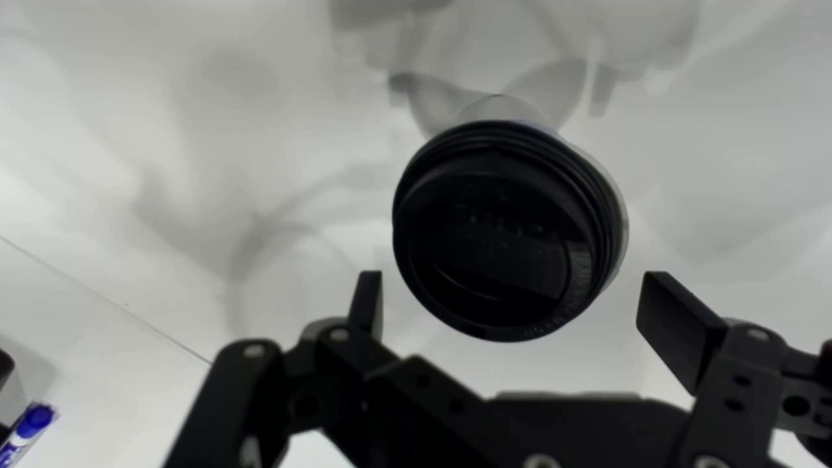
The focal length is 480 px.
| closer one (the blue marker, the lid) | the lid |
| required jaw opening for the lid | 3.0 inches |
